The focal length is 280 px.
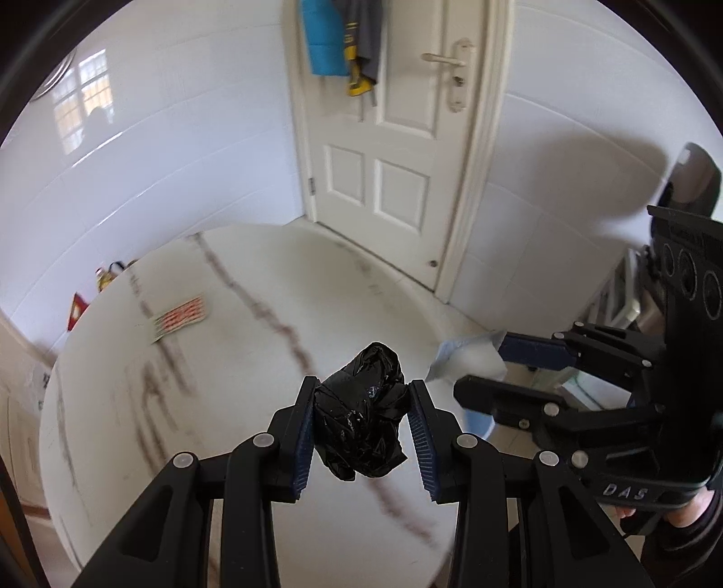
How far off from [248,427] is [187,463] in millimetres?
194

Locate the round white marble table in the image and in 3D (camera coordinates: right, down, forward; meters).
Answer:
(226,407), at (-0.137, 0.093, 0.248)

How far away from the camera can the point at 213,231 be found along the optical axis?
0.418 meters

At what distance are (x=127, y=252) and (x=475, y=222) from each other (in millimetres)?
1438

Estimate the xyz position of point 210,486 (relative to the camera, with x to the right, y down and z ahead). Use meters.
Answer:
(-0.044, 0.050, 0.061)

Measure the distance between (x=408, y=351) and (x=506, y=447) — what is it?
0.823 metres

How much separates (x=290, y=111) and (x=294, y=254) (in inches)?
48.83

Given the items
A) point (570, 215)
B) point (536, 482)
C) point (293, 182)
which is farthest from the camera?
point (293, 182)

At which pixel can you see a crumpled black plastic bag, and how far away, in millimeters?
(362, 416), 108 millimeters

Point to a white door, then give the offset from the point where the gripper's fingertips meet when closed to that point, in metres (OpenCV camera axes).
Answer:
(398, 136), offset (0.125, -0.676, 0.749)

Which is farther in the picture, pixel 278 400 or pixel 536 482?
pixel 278 400

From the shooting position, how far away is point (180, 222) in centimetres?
107.3

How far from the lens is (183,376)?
26.6 cm

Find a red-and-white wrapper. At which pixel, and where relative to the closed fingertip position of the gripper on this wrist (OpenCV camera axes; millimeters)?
(181, 319), offset (-235, -27, 181)

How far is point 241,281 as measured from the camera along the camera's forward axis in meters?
0.350

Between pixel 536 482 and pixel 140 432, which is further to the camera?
pixel 140 432

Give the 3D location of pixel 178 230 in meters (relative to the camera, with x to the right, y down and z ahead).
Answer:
(-0.871, -0.389, 1.089)

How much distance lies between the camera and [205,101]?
31.65 inches

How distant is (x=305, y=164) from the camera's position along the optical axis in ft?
4.430

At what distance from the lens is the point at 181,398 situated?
250 mm

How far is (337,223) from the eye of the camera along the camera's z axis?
1.495m
